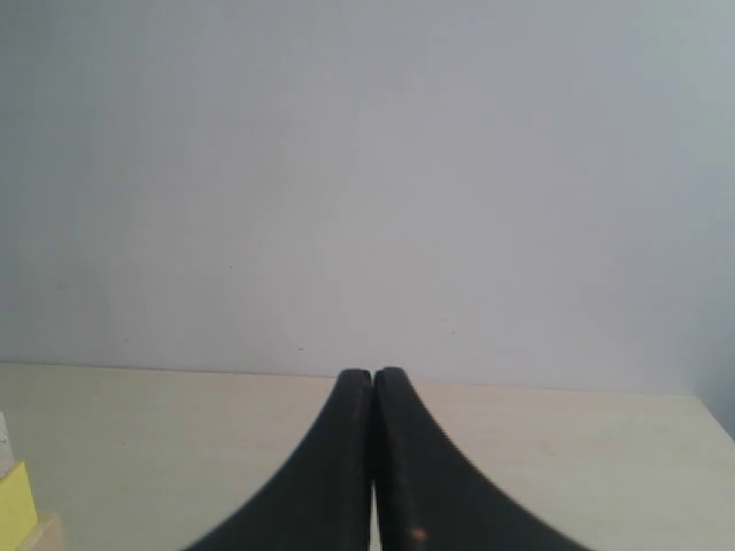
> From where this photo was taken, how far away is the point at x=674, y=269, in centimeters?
Roughly 74.0 cm
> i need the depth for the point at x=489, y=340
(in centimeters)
Roughly 79.5 cm
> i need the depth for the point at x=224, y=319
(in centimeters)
Roughly 81.1 cm
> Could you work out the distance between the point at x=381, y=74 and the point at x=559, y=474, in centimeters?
Roughly 50.6 cm
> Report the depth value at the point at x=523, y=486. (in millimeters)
Roughly 622 mm
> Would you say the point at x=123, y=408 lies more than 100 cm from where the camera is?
No
